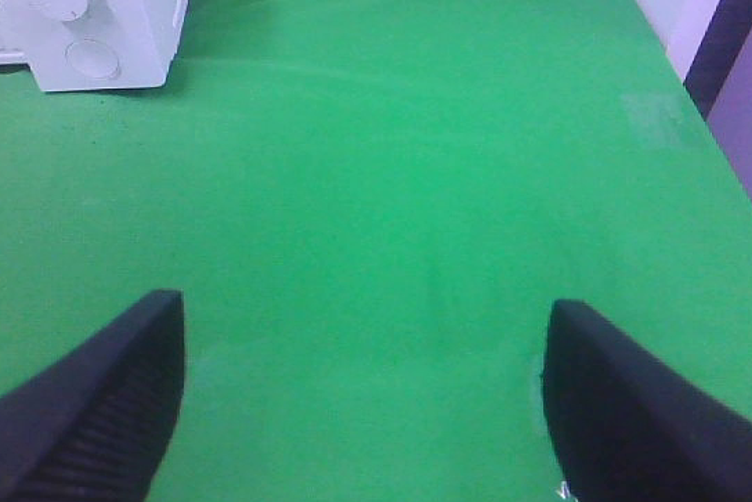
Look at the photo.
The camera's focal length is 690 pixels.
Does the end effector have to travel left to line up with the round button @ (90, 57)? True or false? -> True
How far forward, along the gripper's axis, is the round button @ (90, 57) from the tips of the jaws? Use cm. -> 39.0 centimeters
